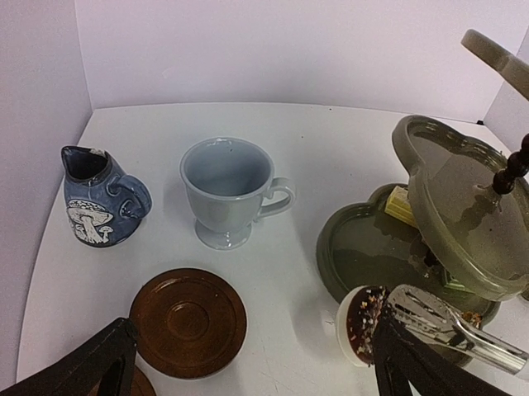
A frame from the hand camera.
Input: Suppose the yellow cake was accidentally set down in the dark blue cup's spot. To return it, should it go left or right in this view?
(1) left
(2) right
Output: (2) right
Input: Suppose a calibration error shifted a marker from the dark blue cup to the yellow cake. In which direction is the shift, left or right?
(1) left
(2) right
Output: (2) right
